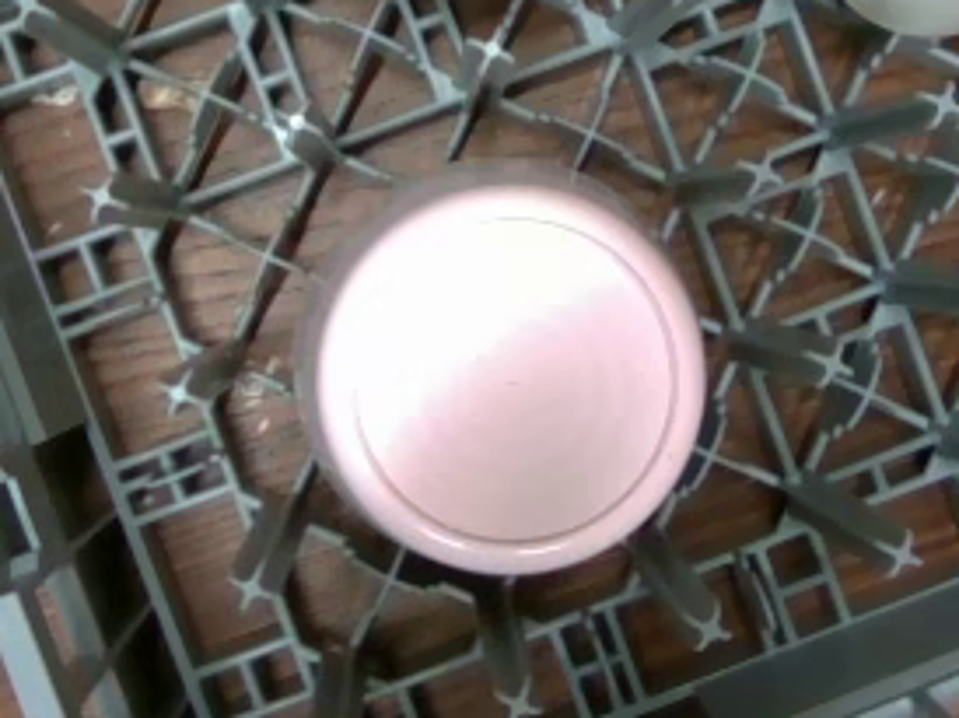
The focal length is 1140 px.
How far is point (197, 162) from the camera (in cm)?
36.7
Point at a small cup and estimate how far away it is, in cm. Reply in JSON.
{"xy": [498, 362], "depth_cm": 28.3}
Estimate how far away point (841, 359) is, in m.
0.37
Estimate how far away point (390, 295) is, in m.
0.28
